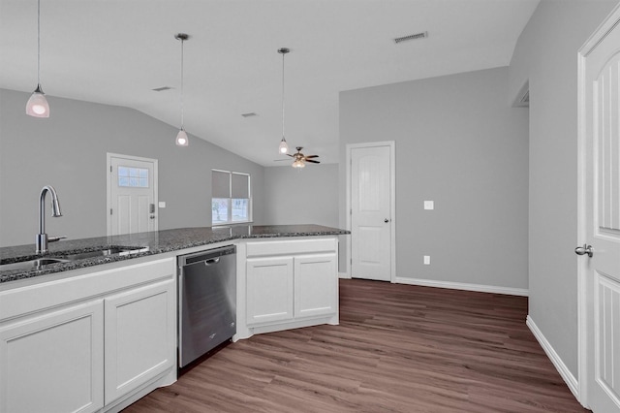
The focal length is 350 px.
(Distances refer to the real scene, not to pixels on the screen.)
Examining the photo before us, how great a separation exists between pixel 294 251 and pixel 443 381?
4.79 feet

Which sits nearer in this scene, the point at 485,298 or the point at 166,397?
the point at 166,397

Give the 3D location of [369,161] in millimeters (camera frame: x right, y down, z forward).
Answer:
(875, -662, 5078)

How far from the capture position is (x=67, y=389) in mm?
1575

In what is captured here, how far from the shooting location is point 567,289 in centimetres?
221

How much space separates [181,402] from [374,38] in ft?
11.9

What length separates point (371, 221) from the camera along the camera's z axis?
16.6ft

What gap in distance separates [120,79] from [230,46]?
194 centimetres

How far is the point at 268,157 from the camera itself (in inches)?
376

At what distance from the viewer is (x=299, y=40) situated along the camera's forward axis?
367 cm

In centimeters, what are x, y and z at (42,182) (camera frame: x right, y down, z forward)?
(-378, -34, 488)

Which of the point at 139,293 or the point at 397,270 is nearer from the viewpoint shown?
the point at 139,293

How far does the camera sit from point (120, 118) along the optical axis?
19.5ft

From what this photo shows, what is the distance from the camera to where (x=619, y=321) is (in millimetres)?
1584

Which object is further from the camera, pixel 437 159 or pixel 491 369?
pixel 437 159

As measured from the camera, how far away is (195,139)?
7.67 m

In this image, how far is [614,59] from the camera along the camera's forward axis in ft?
5.32

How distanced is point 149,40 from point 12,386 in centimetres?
335

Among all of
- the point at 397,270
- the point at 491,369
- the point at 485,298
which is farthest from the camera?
the point at 397,270

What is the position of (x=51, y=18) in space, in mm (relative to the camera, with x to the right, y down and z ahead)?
(-2343, -1701, 3139)

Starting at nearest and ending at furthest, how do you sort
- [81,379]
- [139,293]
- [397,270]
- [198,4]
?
[81,379] < [139,293] < [198,4] < [397,270]

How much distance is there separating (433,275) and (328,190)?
18.3 feet

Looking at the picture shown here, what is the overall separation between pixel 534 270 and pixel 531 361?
0.83 meters
